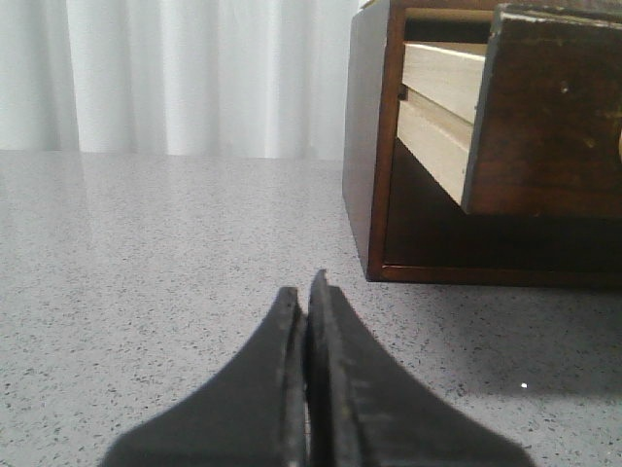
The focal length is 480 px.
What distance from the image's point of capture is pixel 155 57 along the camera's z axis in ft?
2.410

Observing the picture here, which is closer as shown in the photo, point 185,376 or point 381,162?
point 185,376

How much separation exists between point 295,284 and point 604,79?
24.7cm

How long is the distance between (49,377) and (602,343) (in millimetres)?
326

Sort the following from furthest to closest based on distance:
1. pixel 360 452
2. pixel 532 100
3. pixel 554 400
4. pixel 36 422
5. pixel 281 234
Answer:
pixel 281 234
pixel 554 400
pixel 36 422
pixel 532 100
pixel 360 452

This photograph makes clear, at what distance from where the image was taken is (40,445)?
0.213 meters

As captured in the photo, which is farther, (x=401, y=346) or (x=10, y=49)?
(x=10, y=49)

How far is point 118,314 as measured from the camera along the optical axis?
31.7cm

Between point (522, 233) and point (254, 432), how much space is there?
1.129 feet

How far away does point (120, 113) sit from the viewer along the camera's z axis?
0.765 metres

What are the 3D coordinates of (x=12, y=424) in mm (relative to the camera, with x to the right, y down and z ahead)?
(-140, 100, 224)

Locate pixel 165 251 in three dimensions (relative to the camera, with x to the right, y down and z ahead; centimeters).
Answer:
(-12.8, 3.5, 41.7)

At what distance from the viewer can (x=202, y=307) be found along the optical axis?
329mm

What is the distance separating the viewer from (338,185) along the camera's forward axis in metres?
0.647

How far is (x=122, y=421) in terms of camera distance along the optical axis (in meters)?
0.228

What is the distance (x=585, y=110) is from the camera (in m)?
0.182

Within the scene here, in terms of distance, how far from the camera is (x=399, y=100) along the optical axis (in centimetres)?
32.9

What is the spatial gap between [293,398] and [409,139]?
246 mm

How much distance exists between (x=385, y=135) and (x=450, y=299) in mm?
129

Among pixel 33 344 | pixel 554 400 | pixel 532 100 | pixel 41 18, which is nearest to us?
pixel 532 100

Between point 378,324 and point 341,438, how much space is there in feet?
0.830

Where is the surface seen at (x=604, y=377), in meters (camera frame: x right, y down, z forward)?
(0.165, 0.093, 0.271)
